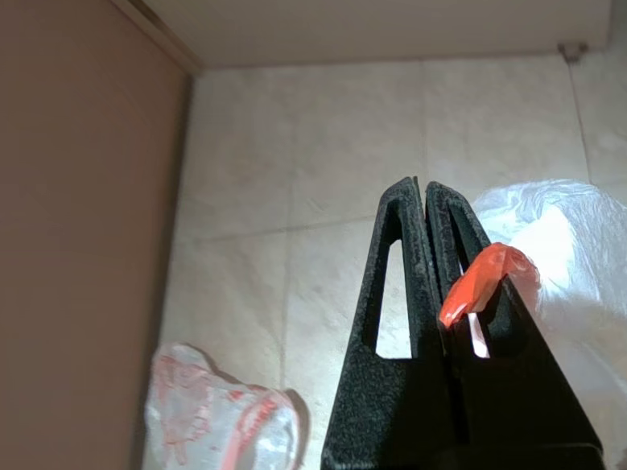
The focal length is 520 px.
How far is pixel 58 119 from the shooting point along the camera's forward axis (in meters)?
1.022

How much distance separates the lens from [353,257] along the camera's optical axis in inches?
40.19

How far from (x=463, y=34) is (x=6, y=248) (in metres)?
0.891

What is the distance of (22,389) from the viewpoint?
2.979ft

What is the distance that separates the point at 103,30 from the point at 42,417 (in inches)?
30.28

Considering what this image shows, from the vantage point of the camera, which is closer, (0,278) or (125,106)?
(0,278)

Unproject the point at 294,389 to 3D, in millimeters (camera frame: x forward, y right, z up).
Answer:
(998, -34, -291)

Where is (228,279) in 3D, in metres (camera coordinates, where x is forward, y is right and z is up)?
(1.136, -0.176, -0.094)

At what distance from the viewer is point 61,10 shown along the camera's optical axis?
1056 mm

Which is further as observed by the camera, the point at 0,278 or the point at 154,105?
the point at 154,105

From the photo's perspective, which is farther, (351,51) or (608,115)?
(351,51)

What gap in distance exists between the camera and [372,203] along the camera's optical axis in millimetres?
1035

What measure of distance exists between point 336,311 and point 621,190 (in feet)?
1.856

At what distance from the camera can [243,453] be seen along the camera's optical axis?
0.907 meters

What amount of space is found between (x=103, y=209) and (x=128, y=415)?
414 mm

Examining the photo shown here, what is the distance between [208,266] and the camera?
1.168m

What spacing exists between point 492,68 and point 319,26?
36.7cm

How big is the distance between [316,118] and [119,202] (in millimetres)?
451

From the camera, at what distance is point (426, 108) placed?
3.429ft

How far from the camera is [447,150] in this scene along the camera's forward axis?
0.998 metres

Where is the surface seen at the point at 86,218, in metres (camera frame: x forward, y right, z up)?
(1.055, -0.432, 0.033)
